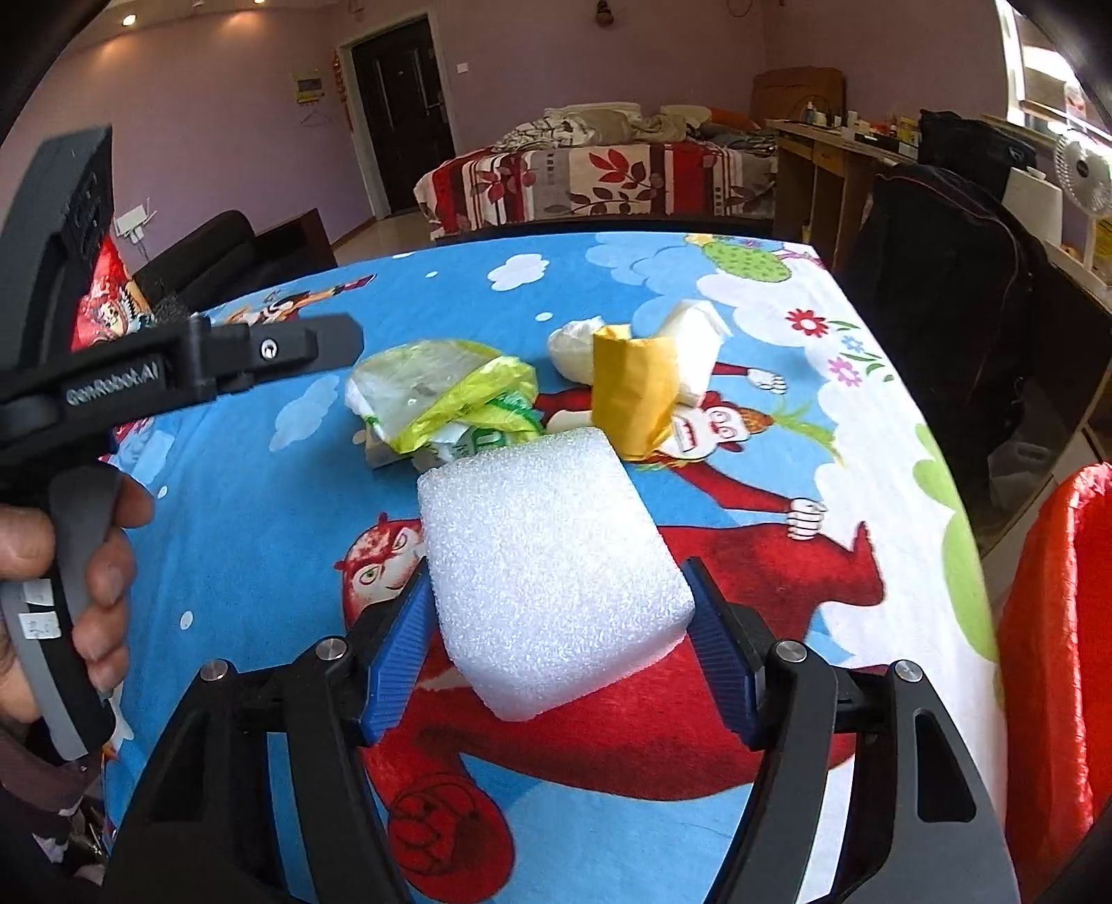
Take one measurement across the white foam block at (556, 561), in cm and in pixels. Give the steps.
Real size ≈ 5.8 cm
Opposite edges: (437, 613), (652, 521)
Apparent size = sqrt((652 - 437)^2 + (613 - 521)^2) = 234 px
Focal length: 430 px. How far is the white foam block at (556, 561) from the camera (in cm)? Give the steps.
Distance = focal length * real size / apparent size = 430 * 5.8 / 234 = 10.7 cm
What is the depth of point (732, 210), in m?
1.745
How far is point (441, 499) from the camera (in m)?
0.116
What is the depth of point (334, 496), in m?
0.214
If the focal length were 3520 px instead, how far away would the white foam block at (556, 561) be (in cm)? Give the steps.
Distance = focal length * real size / apparent size = 3520 * 5.8 / 234 = 87.2 cm
